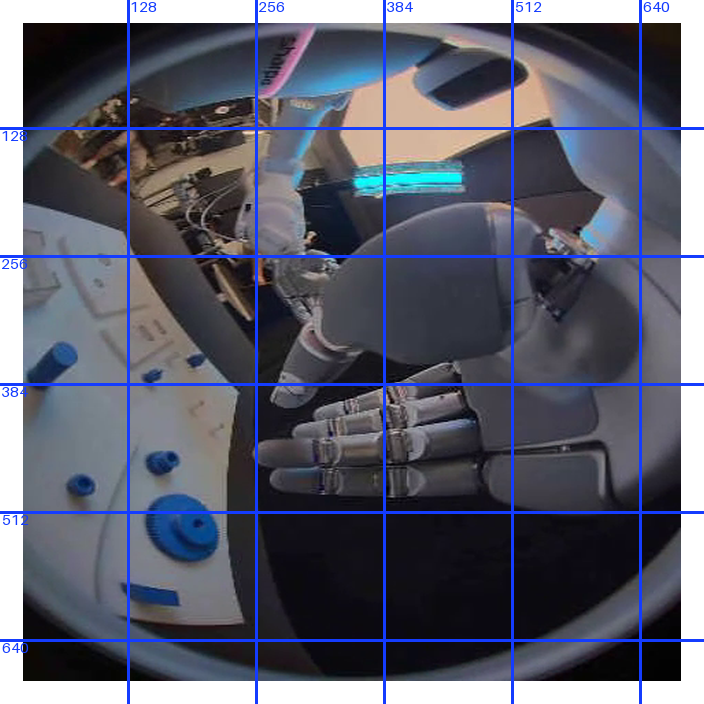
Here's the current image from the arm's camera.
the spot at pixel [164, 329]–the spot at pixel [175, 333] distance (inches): 1.2
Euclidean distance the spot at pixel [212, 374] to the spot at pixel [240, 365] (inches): 7.1
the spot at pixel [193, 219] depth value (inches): 21.1
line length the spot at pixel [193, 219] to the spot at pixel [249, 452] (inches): 34.6
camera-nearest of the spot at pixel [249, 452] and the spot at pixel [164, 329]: spot at pixel [164, 329]
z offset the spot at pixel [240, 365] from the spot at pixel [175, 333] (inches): 9.2
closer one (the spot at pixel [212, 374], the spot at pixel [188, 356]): spot at pixel [188, 356]
